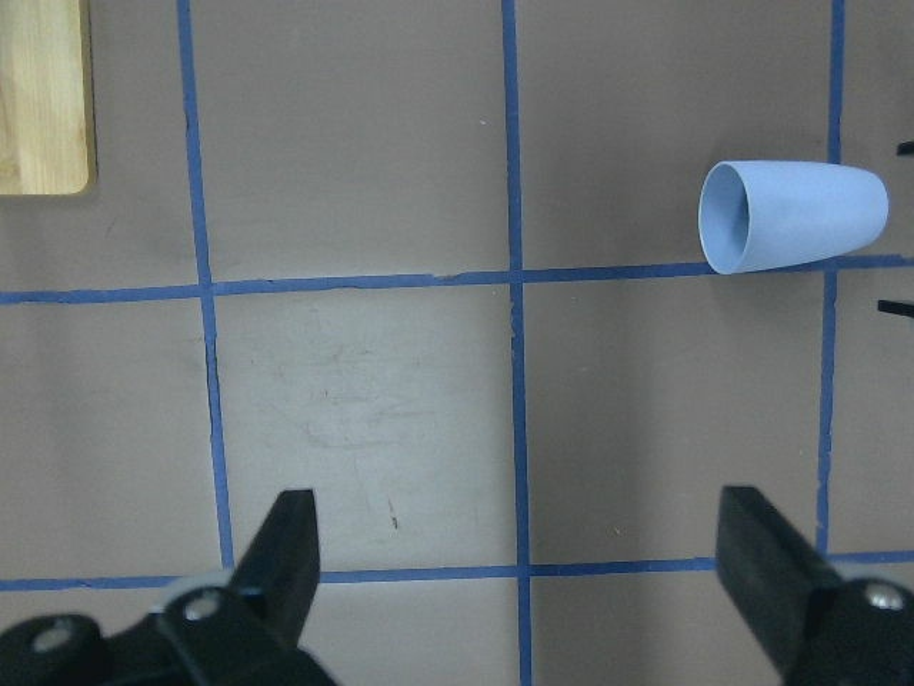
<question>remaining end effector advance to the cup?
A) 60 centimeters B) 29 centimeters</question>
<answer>B)</answer>
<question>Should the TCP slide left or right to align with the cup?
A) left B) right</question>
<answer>B)</answer>
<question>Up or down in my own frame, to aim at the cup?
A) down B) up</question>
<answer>B)</answer>
